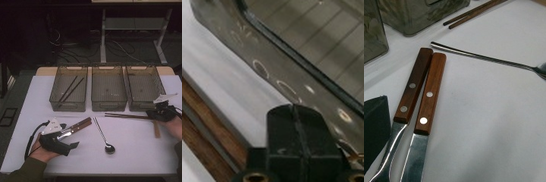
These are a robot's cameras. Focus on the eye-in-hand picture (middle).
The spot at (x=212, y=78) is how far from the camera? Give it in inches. 5.0 in
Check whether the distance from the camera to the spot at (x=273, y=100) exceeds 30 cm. no
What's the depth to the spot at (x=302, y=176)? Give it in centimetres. 7.1 cm
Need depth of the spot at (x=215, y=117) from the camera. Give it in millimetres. 119 mm
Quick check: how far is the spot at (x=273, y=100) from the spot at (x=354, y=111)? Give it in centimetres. 4.1 cm
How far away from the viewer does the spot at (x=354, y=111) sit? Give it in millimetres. 92 mm
